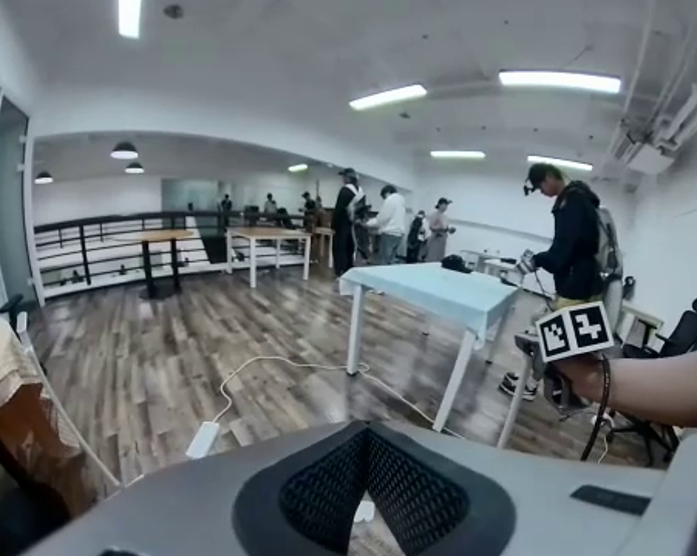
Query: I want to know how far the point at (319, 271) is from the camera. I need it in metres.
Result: 4.432 m
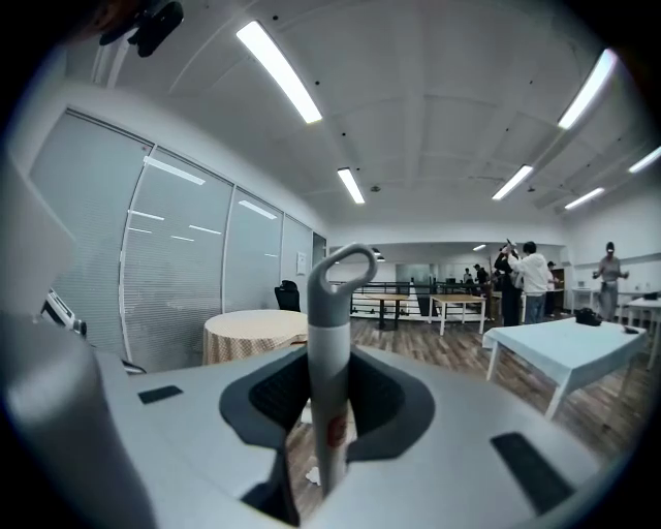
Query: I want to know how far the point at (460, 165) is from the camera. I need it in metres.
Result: 2.552 m
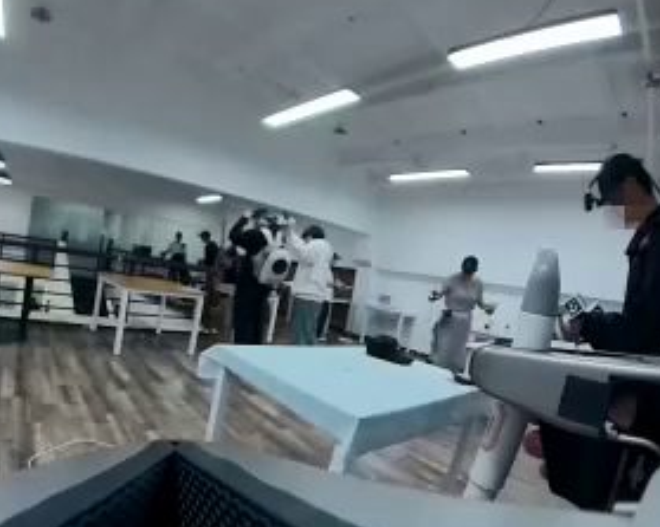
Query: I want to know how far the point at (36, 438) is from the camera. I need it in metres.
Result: 1.340 m
